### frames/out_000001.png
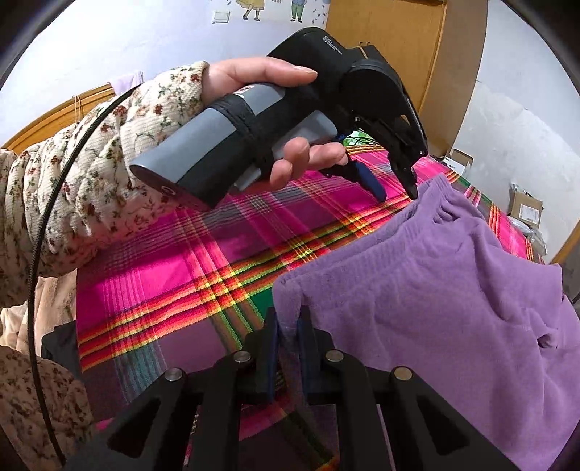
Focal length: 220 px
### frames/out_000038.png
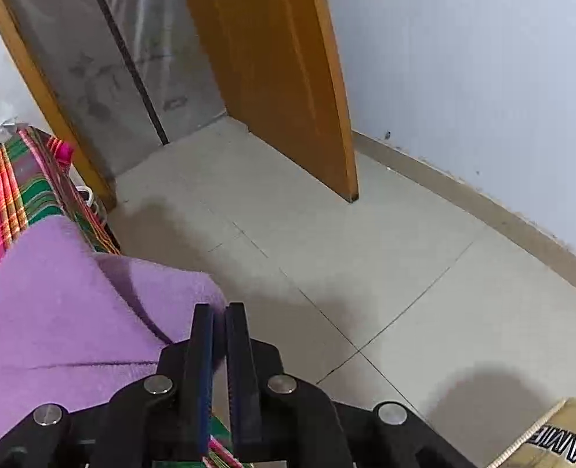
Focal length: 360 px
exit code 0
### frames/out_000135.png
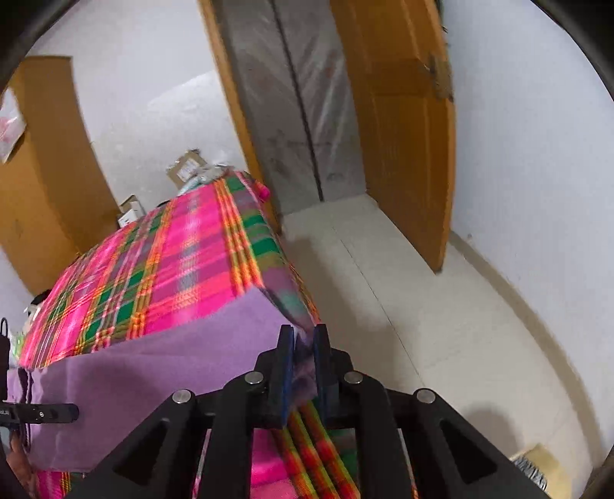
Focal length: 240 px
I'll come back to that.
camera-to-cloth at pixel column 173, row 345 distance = 7.0 inches
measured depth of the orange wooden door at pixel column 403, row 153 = 40.9 inches
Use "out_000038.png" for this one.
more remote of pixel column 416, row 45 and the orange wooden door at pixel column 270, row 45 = the orange wooden door at pixel column 270, row 45
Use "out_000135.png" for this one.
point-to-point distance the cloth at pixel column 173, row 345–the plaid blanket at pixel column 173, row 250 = 8.0 inches
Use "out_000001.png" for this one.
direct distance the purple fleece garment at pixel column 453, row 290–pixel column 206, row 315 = 7.6 inches
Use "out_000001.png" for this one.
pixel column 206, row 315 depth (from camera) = 5.2 inches
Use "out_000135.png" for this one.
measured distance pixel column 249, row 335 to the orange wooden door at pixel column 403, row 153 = 47.9 inches
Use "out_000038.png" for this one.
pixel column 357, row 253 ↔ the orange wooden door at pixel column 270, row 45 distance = 29.1 inches
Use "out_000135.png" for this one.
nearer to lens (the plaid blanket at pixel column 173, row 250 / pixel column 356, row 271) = the plaid blanket at pixel column 173, row 250
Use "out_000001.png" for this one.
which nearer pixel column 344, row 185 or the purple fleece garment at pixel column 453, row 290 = the purple fleece garment at pixel column 453, row 290
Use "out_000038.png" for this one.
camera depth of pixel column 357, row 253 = 42.8 inches
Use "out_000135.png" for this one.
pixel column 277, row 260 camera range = 9.7 inches
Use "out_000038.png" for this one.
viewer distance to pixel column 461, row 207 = 43.5 inches
